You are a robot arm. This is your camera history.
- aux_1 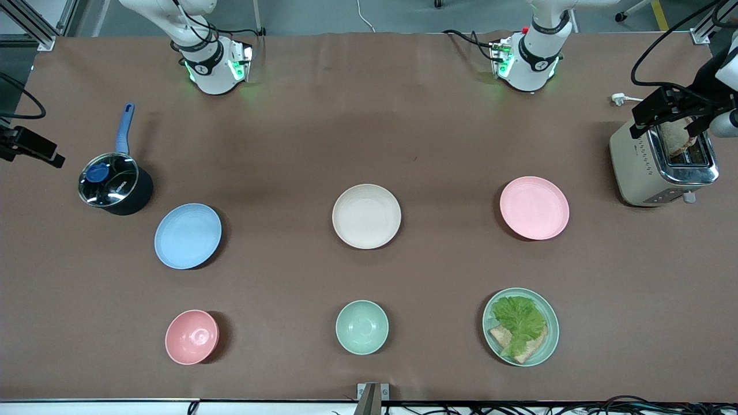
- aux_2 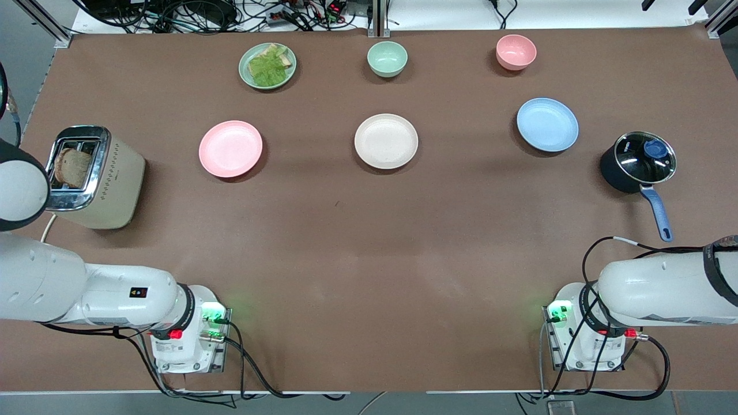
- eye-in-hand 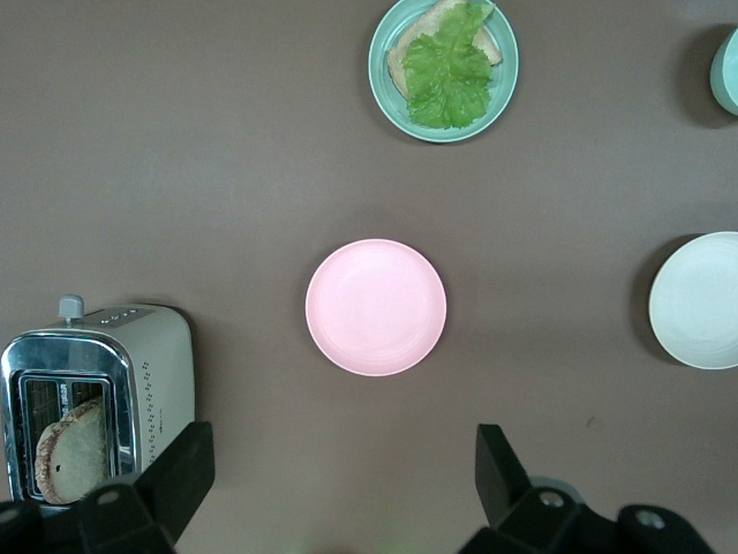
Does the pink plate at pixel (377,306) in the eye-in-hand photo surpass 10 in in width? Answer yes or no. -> No
